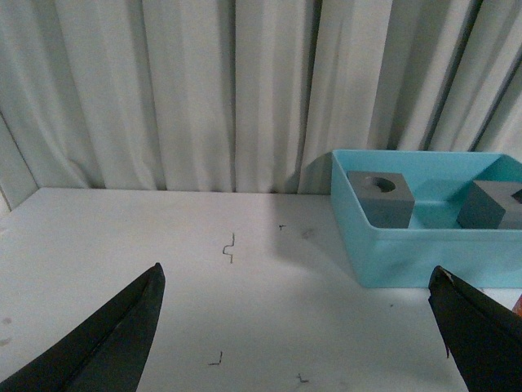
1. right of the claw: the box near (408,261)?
yes
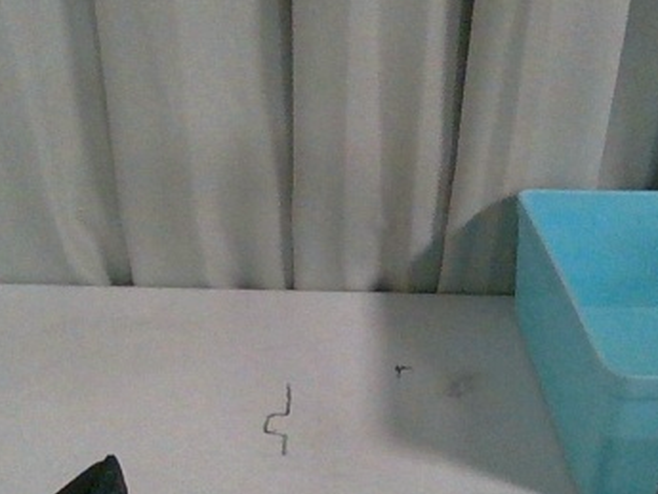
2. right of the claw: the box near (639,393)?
yes
